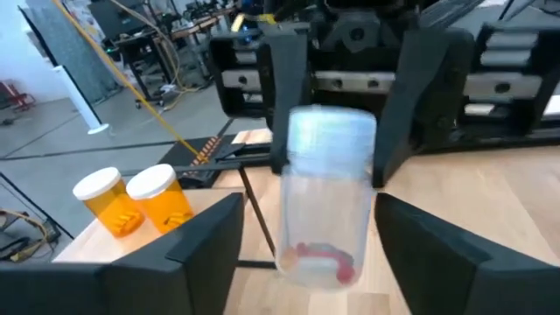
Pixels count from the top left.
Where does the slim orange bottle @ (x=100, y=189) sit laterally compared with the fingertips? Answer: left 19.1 centimeters
how far ahead along the gripper direction is the slim orange bottle @ (x=100, y=189) Answer: 15.5 centimeters
